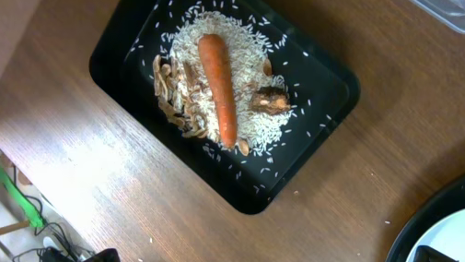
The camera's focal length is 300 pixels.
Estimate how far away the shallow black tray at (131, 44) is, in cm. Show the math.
Real span ≈ 19.4 cm
Edge pixels: (160, 140), (272, 12)
Span in pixels = √((272 - 160)² + (140 - 12)²) = 170 px
Depth = focal length · real span / span in pixels = 300 · 19.4 / 170 = 34.2 cm
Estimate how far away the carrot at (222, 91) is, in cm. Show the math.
Real span ≈ 11.8 cm
Edge pixels: (209, 34), (235, 141)
Span in pixels = √((235 - 209)² + (141 - 34)²) = 110 px
Depth = focal length · real span / span in pixels = 300 · 11.8 / 110 = 32.2 cm
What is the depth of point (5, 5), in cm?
41.3
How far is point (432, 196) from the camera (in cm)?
30.8
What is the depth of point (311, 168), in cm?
34.6
